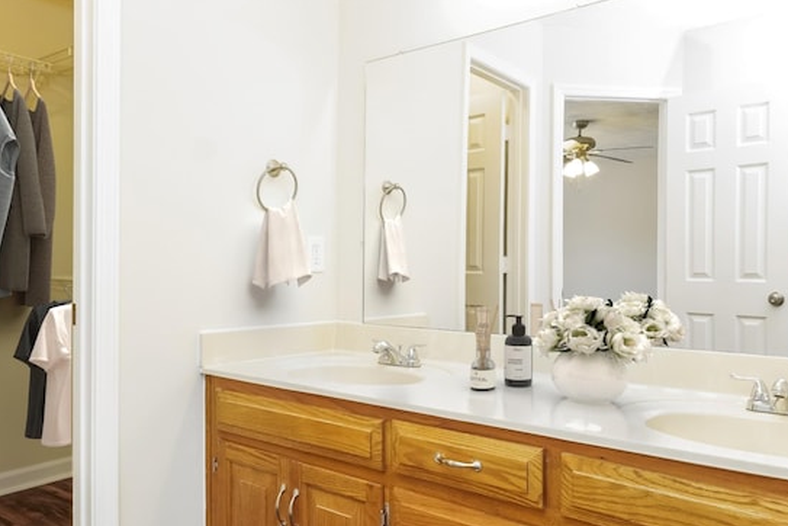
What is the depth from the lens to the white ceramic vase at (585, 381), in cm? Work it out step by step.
Edge pixels: (552, 378), (626, 378)
True size parallel to the image plane ≈ 16.5 cm
Size in pixels = 626 - 552 = 74 px
Focal length ≈ 610 px
Depth = focal length · true size / size in pixels = 610 · 16.5 / 74 = 136.0 cm
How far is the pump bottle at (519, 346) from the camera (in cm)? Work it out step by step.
Edge pixels: (518, 315), (518, 387)
True size parallel to the image plane ≈ 18.2 cm
Size in pixels = 387 - 315 = 72 px
Depth = focal length · true size / size in pixels = 610 · 18.2 / 72 = 154.2 cm
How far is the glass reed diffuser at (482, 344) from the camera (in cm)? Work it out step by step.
Edge pixels: (483, 307), (482, 391)
True size parallel to the image plane ≈ 21.0 cm
Size in pixels = √((483 - 482)² + (391 - 307)²) = 84 px
Depth = focal length · true size / size in pixels = 610 · 21.0 / 84 = 152.5 cm
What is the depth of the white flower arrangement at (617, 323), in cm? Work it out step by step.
Edge pixels: (540, 327), (683, 327)
True size parallel to the image plane ≈ 32.2 cm
Size in pixels = 683 - 540 = 143 px
Depth = focal length · true size / size in pixels = 610 · 32.2 / 143 = 137.4 cm
